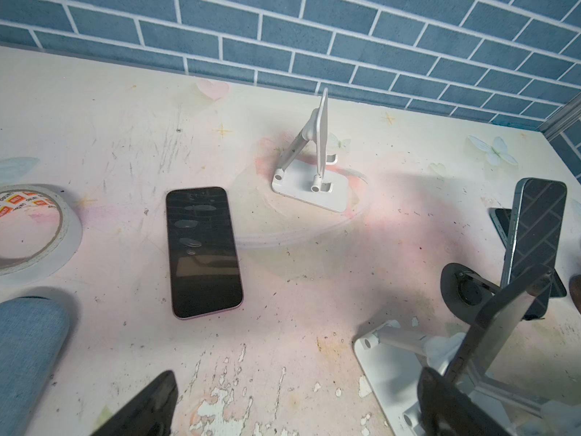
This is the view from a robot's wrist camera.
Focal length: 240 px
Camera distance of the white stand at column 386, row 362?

10.1in, roughly.

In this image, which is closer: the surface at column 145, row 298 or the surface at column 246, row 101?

The surface at column 145, row 298 is closest.

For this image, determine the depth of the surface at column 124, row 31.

Around 16.5in.

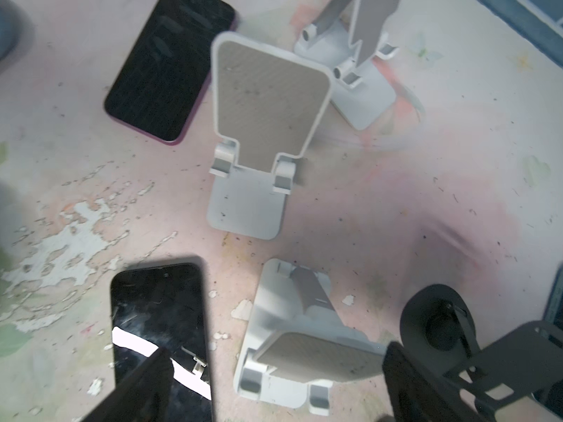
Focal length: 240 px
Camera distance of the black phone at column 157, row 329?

7.6in, roughly.

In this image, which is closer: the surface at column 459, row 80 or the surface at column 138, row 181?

The surface at column 138, row 181 is closest.

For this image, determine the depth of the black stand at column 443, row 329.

Around 9.5in.

